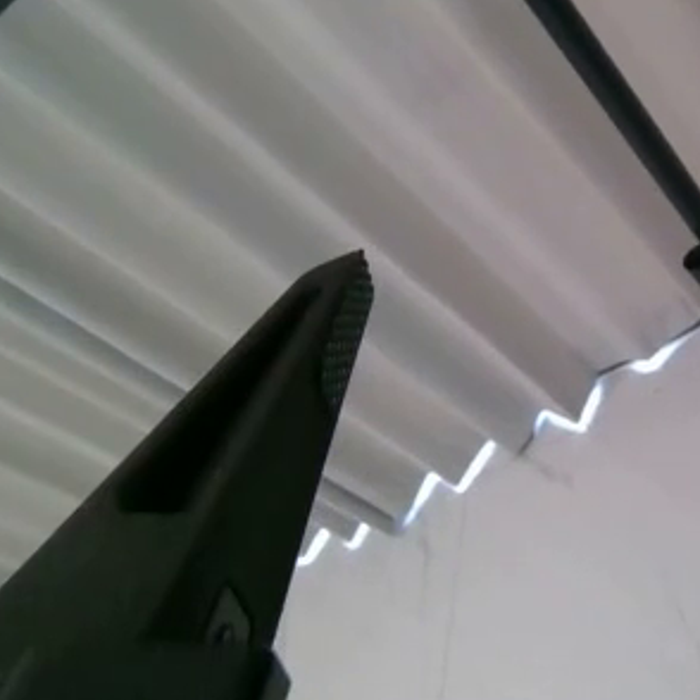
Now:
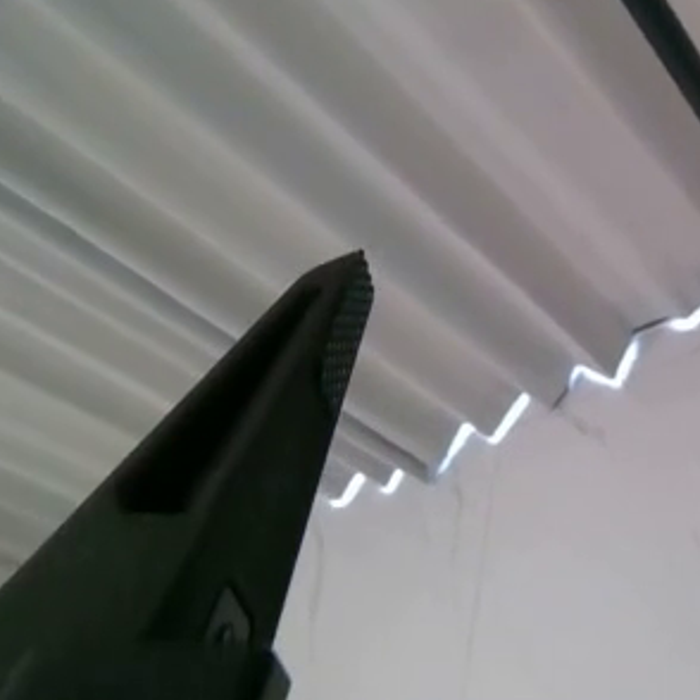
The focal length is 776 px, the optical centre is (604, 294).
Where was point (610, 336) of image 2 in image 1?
[574, 380]
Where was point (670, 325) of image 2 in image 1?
[632, 366]
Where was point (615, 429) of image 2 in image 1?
[581, 472]
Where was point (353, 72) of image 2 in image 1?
[310, 126]
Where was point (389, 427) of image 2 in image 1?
[355, 481]
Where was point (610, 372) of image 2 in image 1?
[575, 416]
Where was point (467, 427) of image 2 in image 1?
[433, 477]
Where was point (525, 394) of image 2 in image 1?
[490, 441]
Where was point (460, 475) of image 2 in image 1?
[427, 525]
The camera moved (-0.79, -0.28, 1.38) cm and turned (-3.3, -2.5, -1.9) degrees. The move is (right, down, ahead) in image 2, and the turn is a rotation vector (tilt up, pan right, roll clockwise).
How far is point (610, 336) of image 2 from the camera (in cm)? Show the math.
Match in image 1: (574, 380)
Lens distortion: small
Corrected for the turn = (574, 380) rotated by (3.3, 2.5, 1.9) degrees = (606, 334)
Parallax in x = 606 - 610 = -4 px, too small to triangulate
Depth by eye ≈ 165.1 cm
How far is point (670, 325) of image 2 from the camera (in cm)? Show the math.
Match in image 1: (632, 366)
Lens distortion: small
Corrected for the turn = (632, 366) rotated by (3.3, 2.5, 1.9) degrees = (664, 323)
Parallax in x = 664 - 670 = -6 px, too small to triangulate
Depth by eye ≈ 168.3 cm
